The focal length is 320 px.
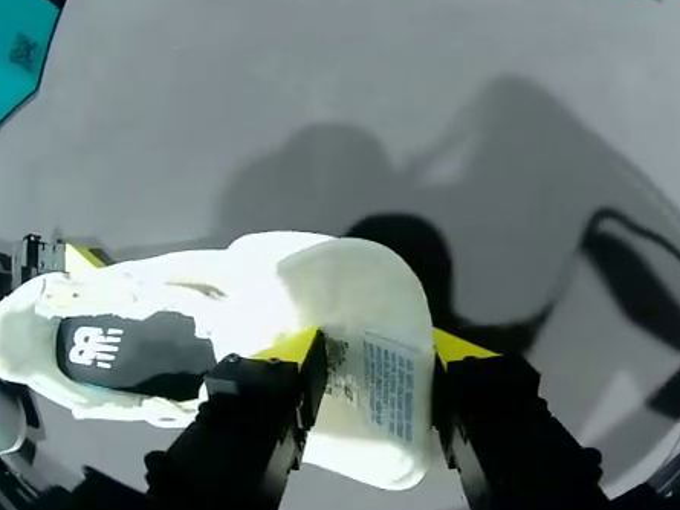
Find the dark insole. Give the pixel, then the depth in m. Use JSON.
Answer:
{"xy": [129, 350], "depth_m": 0.185}

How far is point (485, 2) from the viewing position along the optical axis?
17.4 centimetres

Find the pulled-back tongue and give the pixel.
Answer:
(387, 390)

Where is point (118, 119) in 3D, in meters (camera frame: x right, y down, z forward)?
(-0.189, -0.103, 0.207)

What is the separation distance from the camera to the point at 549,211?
183mm

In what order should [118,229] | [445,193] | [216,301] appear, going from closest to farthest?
[216,301], [445,193], [118,229]

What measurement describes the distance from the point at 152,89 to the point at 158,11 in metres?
0.090

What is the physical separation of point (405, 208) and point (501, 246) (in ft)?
0.221

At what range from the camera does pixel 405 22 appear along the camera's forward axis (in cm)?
18.2

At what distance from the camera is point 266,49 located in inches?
7.59

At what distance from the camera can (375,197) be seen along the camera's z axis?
19.3cm

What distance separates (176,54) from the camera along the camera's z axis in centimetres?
19.9

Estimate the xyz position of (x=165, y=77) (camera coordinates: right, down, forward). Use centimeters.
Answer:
(-14.2, -13.3, 20.1)

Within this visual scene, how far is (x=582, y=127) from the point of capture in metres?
0.176

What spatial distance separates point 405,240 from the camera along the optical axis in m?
0.193

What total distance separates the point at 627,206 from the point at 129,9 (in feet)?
1.602

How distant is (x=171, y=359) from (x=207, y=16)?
0.262 metres

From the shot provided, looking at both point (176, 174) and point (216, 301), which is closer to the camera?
point (216, 301)

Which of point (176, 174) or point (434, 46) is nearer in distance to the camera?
point (434, 46)
